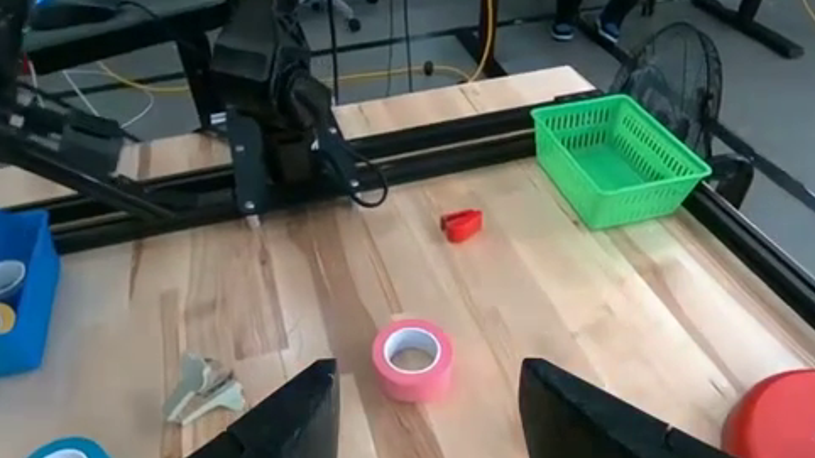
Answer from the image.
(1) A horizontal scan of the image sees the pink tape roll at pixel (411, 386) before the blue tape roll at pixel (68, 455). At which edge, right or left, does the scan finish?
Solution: left
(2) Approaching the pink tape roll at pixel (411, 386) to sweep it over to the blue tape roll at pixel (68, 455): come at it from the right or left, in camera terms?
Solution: right
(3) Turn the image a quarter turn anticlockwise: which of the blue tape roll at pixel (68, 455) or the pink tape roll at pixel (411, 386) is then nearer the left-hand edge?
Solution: the pink tape roll
